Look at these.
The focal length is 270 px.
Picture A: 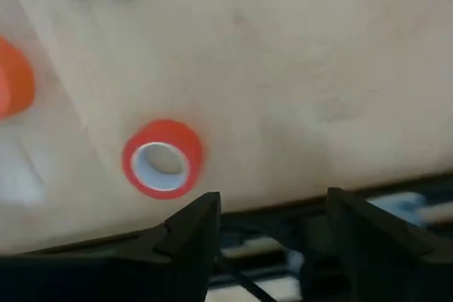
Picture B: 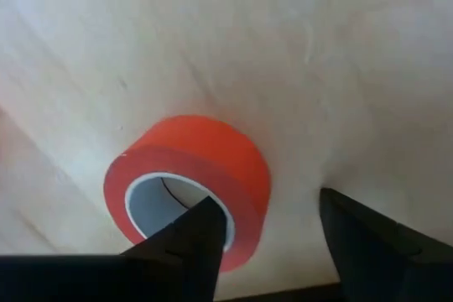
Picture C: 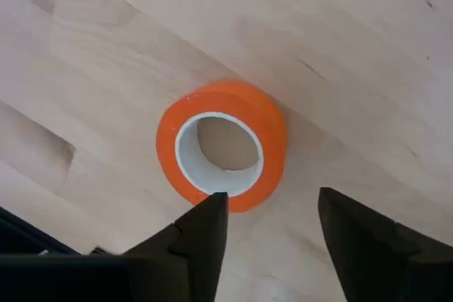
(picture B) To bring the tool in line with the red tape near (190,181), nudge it left.
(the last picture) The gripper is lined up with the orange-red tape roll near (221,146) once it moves 1 in to the left and 0 in up.
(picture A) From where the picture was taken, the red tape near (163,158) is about 9 in away.
